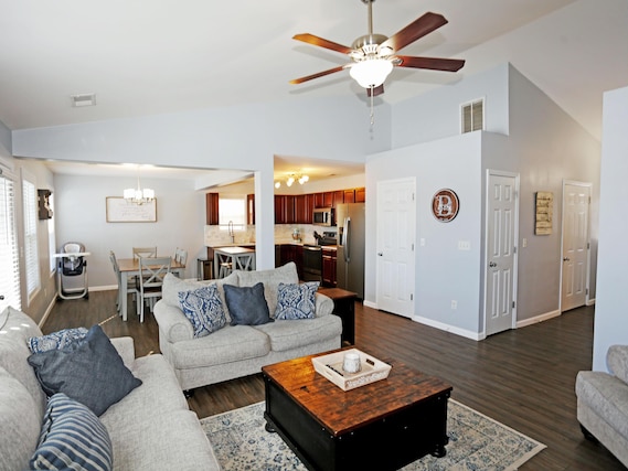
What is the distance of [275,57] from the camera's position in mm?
3437

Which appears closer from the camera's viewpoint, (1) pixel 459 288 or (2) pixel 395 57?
(2) pixel 395 57

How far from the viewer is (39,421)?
1492 millimetres

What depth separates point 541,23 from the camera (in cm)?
390

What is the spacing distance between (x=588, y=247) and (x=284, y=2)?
6186mm

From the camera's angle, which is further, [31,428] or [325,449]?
[325,449]

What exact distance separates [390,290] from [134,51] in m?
4.50

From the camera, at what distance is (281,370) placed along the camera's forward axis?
2466 mm

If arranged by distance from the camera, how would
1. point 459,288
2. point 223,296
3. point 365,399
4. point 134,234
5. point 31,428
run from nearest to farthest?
point 31,428, point 365,399, point 223,296, point 459,288, point 134,234

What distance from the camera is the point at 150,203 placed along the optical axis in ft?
26.1

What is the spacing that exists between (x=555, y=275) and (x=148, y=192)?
265 inches

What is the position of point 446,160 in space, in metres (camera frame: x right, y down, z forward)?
(1.70, -0.97, 4.76)

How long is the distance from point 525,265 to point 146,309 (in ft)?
18.6

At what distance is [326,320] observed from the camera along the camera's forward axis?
12.2ft

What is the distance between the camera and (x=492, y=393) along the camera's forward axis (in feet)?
10.2

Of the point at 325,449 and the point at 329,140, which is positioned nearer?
the point at 325,449

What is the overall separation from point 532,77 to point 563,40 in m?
0.71

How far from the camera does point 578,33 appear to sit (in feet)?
13.0

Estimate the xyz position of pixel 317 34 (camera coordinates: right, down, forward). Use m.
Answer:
(0.03, -1.77, 3.21)

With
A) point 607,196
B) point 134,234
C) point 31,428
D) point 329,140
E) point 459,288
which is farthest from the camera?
point 134,234

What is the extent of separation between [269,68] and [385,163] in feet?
8.34

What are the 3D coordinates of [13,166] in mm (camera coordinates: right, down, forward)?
(-3198, -740, 3745)

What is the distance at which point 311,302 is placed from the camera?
12.4 feet
